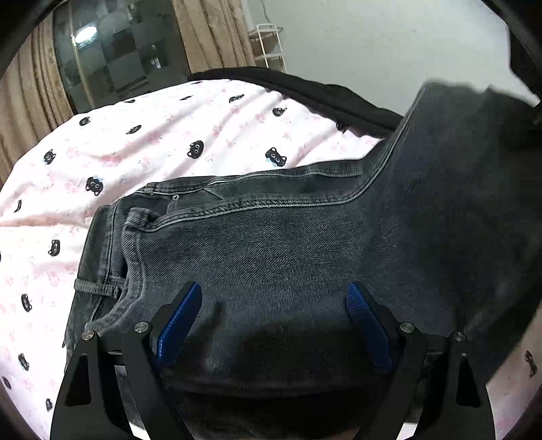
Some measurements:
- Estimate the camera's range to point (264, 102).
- Roughly 344 millimeters.
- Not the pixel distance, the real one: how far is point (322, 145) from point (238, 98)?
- It's about 188 millimeters.
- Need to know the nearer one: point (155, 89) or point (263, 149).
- Should be point (263, 149).
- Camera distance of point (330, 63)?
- 1097 millimeters, roughly.
